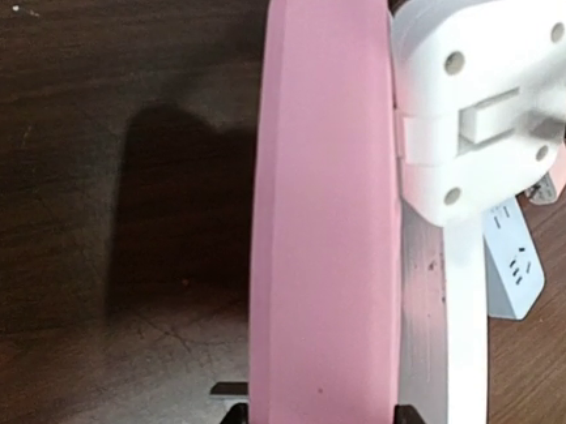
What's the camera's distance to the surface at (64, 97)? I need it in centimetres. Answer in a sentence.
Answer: The camera is 16.2 cm from the surface at (64, 97).
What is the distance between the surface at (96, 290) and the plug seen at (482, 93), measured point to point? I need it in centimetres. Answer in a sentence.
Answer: They're about 15.0 cm apart.
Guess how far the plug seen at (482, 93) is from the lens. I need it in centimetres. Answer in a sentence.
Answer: I'd say 9.3 cm.
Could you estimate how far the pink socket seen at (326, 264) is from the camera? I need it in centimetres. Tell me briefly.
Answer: Somewhere near 8.4 cm.
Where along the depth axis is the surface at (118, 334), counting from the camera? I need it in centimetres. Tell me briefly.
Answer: About 16.3 cm.
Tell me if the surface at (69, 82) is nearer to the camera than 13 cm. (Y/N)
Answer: N
